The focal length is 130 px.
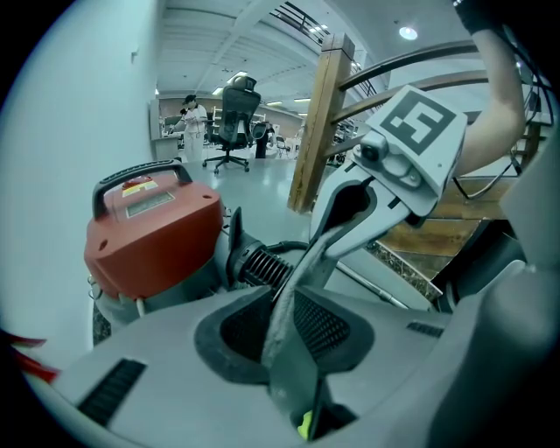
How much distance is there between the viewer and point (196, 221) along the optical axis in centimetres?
12.2

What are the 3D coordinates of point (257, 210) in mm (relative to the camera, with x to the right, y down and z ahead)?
(-166, -92, 983)

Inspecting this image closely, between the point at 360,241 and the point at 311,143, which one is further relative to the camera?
the point at 311,143

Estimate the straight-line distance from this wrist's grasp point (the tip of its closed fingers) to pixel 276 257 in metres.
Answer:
0.051

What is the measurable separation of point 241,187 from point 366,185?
4.225 feet

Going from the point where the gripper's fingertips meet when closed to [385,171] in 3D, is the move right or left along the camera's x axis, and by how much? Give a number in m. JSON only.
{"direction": "right", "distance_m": 0.094}

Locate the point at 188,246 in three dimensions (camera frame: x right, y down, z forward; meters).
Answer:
(-0.093, 0.024, 0.118)

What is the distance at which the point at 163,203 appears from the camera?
0.123m

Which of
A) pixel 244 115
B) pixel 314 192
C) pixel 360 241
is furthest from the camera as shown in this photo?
pixel 244 115

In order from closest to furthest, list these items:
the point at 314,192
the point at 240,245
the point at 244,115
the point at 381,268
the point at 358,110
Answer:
the point at 240,245
the point at 358,110
the point at 381,268
the point at 314,192
the point at 244,115

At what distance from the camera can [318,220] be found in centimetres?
15.2

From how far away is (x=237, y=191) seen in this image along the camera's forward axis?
1203 mm

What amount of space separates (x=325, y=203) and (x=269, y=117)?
654.1cm

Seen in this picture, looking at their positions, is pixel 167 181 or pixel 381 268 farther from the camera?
pixel 381 268

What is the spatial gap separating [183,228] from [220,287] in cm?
10.8

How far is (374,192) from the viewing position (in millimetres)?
117

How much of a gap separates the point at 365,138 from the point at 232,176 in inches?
64.42

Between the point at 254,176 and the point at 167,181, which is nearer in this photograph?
the point at 167,181

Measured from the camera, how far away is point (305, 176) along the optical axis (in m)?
0.877

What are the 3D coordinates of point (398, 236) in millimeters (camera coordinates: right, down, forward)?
(696, 83, 621)

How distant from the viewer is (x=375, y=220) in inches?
4.38

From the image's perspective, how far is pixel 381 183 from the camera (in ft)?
0.373

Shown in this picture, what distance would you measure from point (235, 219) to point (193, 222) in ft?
0.144

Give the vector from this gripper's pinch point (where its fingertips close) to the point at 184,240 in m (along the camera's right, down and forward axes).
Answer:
(-0.101, -0.036, 0.002)

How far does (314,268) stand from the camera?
13.1 centimetres

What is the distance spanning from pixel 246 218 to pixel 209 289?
737 mm

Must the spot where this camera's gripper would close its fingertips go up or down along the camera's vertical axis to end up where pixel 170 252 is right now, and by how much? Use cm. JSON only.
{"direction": "up", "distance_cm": 2.6}
